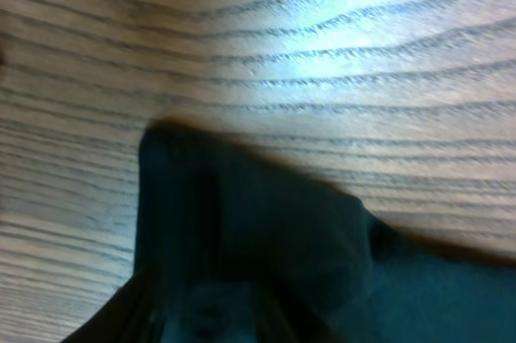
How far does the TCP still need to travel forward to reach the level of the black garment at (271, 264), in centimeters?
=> around 2.5 centimeters
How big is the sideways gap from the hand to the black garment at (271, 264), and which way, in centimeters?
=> 2.4 centimeters right
